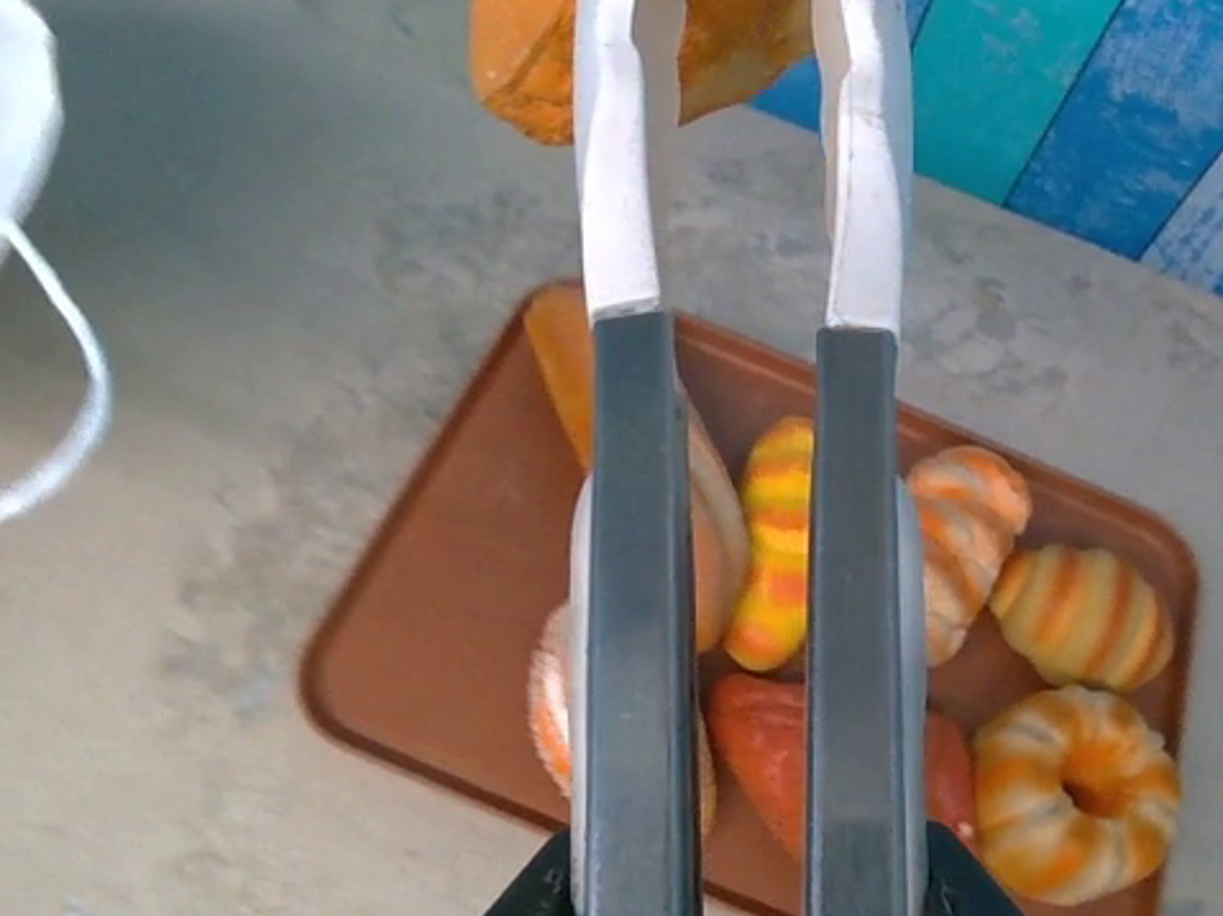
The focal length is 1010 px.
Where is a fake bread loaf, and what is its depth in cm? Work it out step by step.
Pixel: (1075, 610)
Endpoints: (990, 607), (1173, 627)
Size in pixels = √((1173 - 990)² + (627 - 607)²) = 184 px
Actual size ≈ 8.4 cm
Depth = focal length × actual size / size in pixels = 1010 × 8.4 / 184 = 46.1 cm
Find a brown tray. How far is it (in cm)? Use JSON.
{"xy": [415, 661], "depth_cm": 42.6}
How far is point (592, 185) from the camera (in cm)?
9.4
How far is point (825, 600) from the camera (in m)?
0.084
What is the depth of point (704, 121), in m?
0.616
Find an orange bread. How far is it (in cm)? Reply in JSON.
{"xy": [745, 39], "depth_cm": 14.2}
